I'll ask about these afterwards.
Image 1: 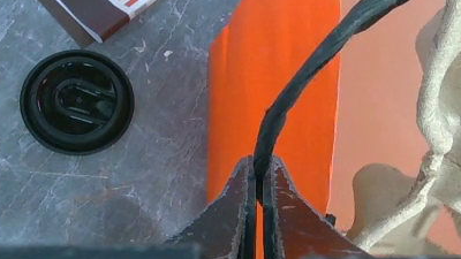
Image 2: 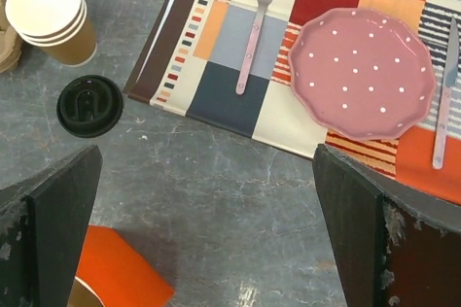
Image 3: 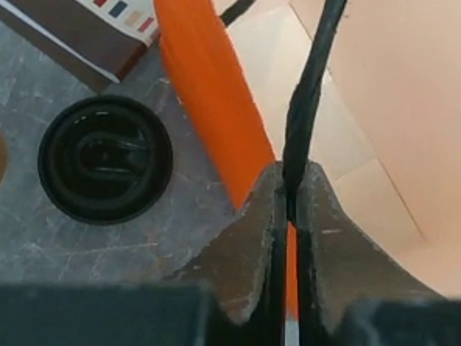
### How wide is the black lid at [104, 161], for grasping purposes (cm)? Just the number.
8.8

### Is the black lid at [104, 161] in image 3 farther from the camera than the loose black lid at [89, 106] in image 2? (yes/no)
no

